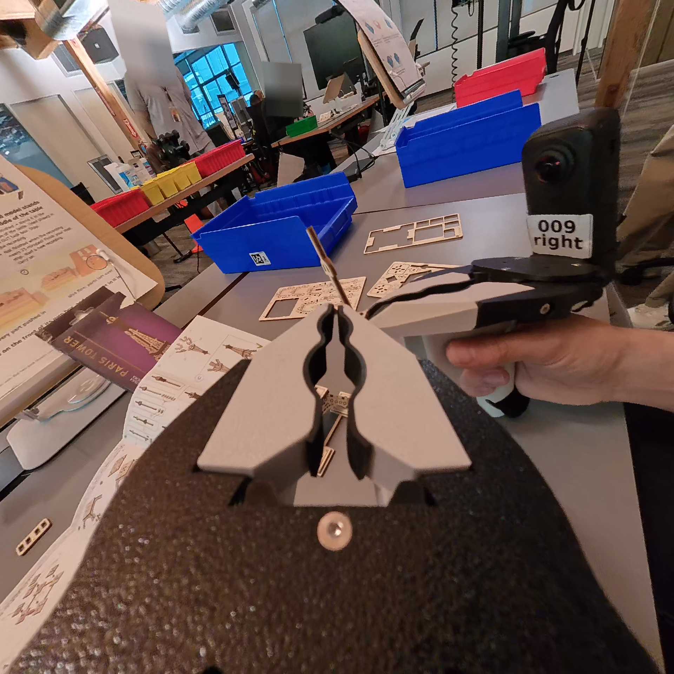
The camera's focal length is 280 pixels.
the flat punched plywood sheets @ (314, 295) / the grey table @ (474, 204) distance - 35 cm
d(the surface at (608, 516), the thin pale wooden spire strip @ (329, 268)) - 23 cm
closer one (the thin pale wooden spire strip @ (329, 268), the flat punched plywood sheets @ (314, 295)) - the thin pale wooden spire strip
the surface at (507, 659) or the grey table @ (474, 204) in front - the surface at (507, 659)
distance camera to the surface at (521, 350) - 17 cm
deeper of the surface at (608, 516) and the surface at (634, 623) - the surface at (608, 516)
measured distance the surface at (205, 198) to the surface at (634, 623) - 233 cm
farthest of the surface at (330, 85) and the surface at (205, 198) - the surface at (330, 85)
